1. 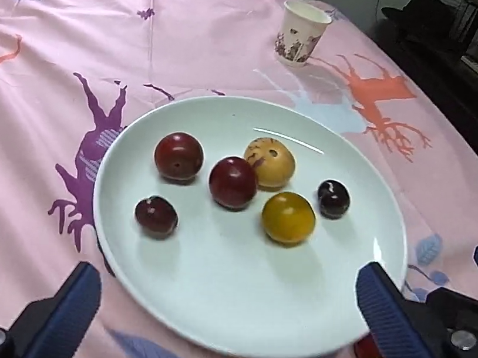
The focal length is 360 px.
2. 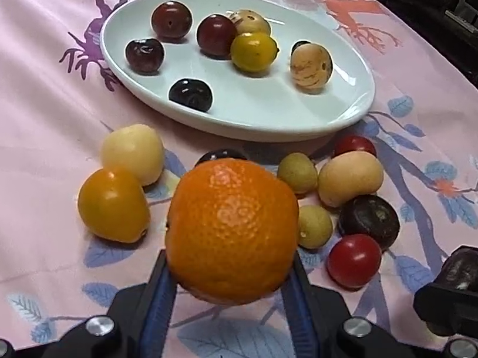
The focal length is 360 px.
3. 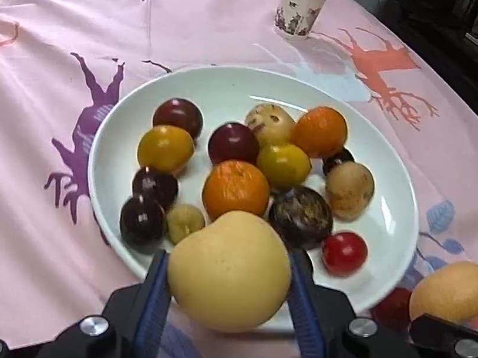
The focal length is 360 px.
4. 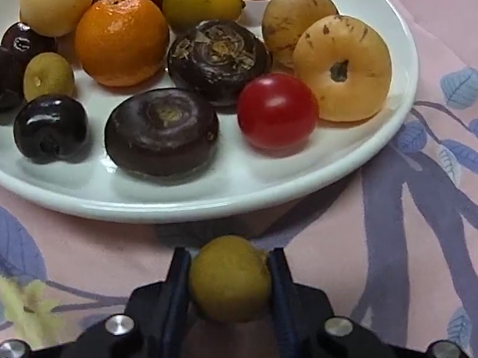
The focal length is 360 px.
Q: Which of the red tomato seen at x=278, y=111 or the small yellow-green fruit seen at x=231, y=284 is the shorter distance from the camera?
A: The small yellow-green fruit, I think.
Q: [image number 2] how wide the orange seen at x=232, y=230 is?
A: Close to 3.9 cm.
